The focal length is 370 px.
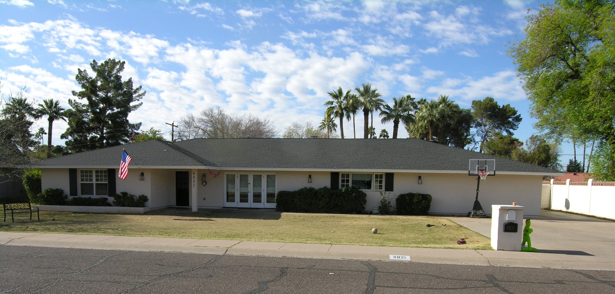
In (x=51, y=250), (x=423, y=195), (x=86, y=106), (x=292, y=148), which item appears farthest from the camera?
(x=86, y=106)

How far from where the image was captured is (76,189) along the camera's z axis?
18.5m

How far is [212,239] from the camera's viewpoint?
33.9ft

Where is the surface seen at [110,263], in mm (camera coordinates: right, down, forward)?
(-3989, 2364, 7562)

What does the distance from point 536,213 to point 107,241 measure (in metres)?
17.6

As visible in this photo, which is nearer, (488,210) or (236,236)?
(236,236)

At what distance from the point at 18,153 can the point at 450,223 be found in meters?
19.0

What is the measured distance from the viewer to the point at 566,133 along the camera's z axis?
75.4 feet

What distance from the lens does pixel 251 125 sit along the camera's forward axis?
49.2 m

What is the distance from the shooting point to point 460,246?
9.70 m

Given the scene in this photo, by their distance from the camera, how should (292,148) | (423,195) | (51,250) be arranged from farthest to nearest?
(292,148)
(423,195)
(51,250)

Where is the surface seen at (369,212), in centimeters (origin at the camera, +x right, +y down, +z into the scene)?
(296, 311, 1769)

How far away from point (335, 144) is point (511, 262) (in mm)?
14594

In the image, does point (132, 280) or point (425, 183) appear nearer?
point (132, 280)

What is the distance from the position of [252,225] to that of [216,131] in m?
36.3

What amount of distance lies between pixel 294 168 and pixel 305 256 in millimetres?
9595

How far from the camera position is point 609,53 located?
1930cm

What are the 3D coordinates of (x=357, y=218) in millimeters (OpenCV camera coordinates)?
(2081, 3002, 15633)

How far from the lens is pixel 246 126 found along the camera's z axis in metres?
49.3

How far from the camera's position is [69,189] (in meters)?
18.5

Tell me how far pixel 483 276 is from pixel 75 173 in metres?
18.7

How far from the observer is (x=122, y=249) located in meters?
9.02

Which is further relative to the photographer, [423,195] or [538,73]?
[538,73]
